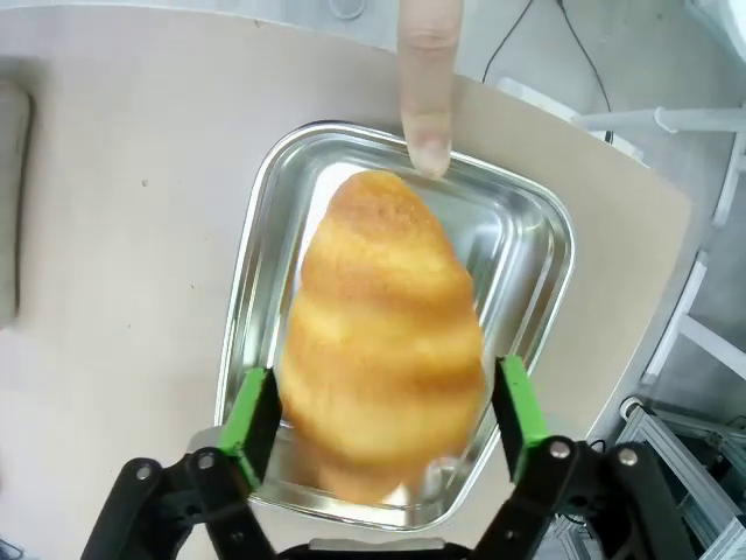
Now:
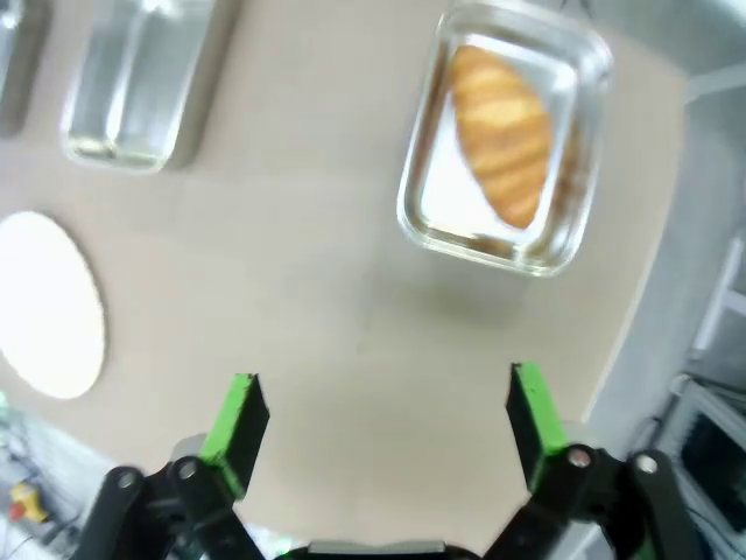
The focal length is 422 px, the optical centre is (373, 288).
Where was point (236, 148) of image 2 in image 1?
[51, 306]
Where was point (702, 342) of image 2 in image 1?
[654, 367]
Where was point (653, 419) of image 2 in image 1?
[597, 441]
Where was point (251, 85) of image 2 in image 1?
[53, 225]
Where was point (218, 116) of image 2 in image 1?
[28, 261]
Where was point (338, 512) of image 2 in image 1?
out of view
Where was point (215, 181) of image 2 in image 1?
[39, 340]
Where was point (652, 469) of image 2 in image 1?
on the gripper
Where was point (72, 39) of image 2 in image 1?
out of view
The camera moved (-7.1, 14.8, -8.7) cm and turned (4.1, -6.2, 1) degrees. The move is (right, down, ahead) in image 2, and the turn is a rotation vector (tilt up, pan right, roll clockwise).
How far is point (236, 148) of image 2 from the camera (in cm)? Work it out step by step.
In image 1: (51, 306)
Lens distortion: too large to triangulate
Estimated depth ~ 32.7 cm
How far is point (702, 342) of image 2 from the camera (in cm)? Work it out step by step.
In image 1: (654, 367)
Lens distortion: too large to triangulate
Estimated depth ~ 117.8 cm
